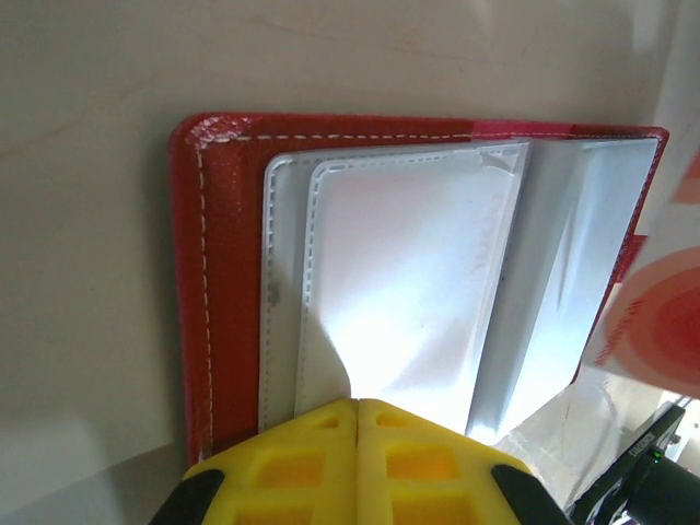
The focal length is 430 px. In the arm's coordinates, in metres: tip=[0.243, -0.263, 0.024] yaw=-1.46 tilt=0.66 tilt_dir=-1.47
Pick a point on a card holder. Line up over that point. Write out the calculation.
Card holder: pixel (224, 275)
Going straight down, the gripper lands at: (335, 400)
Error right in the image ≈ -0.022 m
Error up in the image ≈ 0.043 m
Image right, in the arm's axes = (cos(yaw), sin(yaw)) = (cos(-1.46), sin(-1.46)) = (0.111, -0.994)
Image up, in the arm's axes = (-sin(yaw), cos(yaw)) = (0.994, 0.111)
Move = error right · image right + error up · image up = -0.022 · (0.111, -0.994) + 0.043 · (0.994, 0.111) = (0.040, 0.027) m
New position = tip + move = (0.243, -0.263) + (0.040, 0.027) = (0.283, -0.236) m
Distance to move = √(0.040² + 0.027²) = 0.048 m
Lined up already (within 0.02 m)? 0.048 ≥ 0.02, so no
